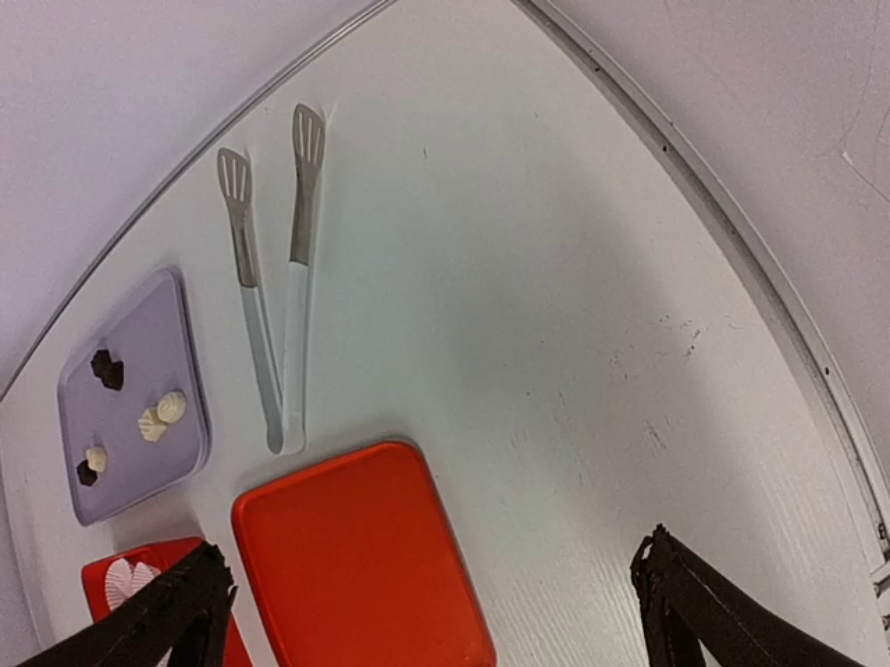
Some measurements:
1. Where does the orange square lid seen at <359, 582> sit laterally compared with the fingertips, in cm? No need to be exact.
left 5 centimetres
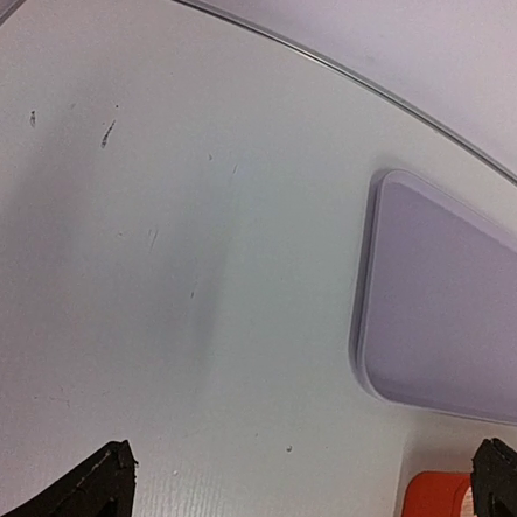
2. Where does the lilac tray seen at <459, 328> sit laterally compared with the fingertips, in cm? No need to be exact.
right 15 centimetres
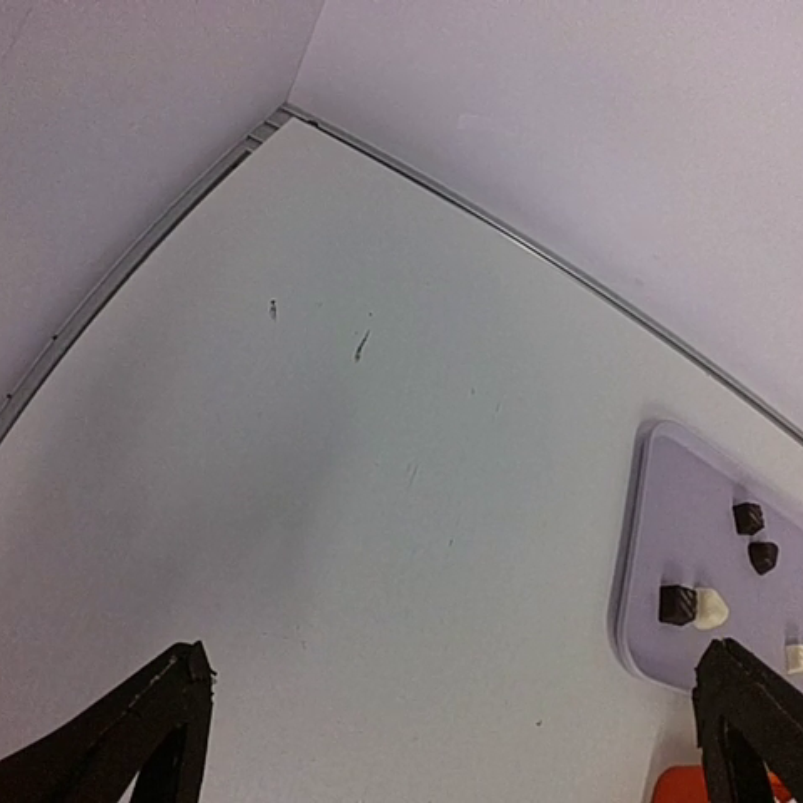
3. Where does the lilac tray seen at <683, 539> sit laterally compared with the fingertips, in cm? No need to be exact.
right 18 centimetres
